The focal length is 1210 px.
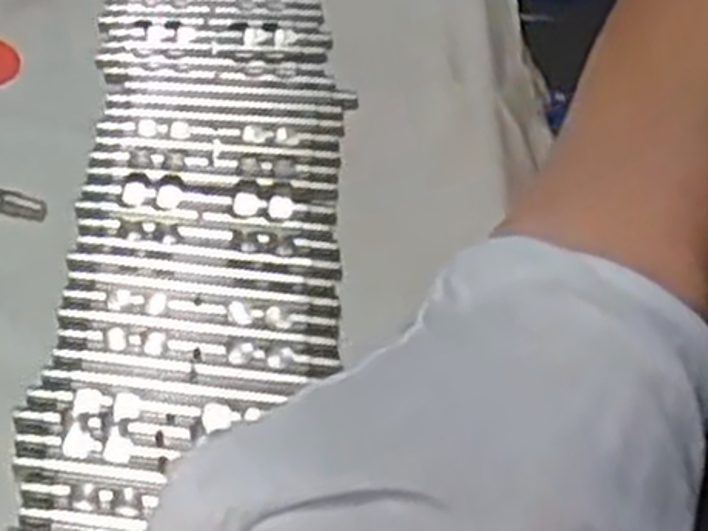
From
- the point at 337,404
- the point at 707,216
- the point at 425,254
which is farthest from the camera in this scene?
the point at 425,254

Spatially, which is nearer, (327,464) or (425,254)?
(327,464)

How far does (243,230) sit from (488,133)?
8.3 cm

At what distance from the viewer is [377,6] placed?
0.39 metres

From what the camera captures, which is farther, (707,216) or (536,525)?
(707,216)

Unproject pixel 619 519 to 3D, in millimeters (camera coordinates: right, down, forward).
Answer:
(45, 43, 223)

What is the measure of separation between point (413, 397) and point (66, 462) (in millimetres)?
84

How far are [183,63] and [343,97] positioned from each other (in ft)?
0.16

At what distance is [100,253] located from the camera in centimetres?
30.9

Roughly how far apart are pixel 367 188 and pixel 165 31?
0.08 m

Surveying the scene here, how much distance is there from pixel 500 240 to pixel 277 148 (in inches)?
3.40

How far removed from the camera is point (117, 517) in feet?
0.87

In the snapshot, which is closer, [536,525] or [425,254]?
[536,525]

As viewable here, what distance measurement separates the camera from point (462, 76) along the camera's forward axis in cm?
36.8

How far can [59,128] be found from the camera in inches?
13.51

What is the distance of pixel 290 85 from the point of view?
0.35m

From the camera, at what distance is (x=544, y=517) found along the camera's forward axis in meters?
0.21

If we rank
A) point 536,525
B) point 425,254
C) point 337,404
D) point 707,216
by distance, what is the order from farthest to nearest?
point 425,254 → point 707,216 → point 337,404 → point 536,525

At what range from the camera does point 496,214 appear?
0.33m

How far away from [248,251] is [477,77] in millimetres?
99

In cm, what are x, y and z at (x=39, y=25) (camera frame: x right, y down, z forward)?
(-9.8, -7.5, 36.7)

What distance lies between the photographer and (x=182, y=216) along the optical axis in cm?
31.9

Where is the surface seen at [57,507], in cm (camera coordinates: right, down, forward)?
(-6.5, 5.3, 26.6)
